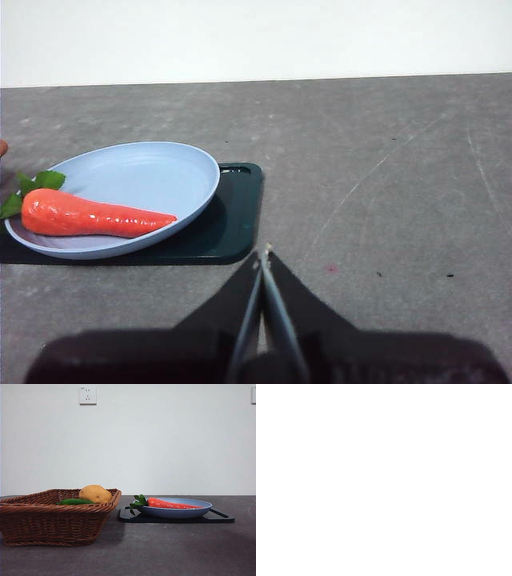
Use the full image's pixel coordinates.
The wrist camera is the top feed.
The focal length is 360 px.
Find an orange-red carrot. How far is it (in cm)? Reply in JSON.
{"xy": [92, 222], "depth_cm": 30.7}
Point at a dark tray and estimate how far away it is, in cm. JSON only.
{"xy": [233, 217], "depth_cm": 34.4}
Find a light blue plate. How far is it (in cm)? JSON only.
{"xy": [153, 171], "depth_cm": 41.5}
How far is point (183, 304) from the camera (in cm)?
26.7
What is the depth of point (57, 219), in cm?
30.7
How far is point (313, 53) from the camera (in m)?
0.698
